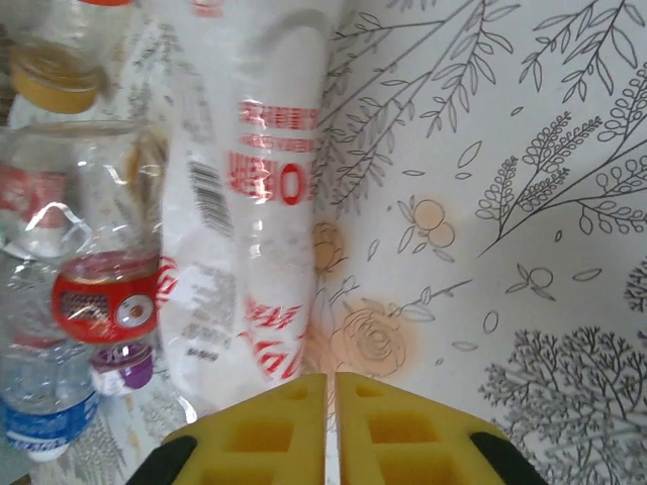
Operator: Find the real distance, not the image one, between pixel (50, 374) and the white-labelled bottle near (258, 233).
Robot: approx. 24.4 cm
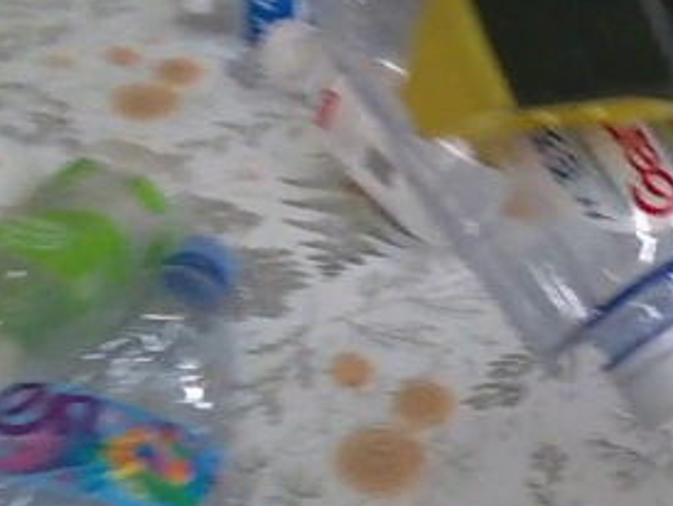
Operator: Find the real distance, not the image one, between pixel (610, 50) and pixel (384, 401).
Robot: approx. 28.5 cm
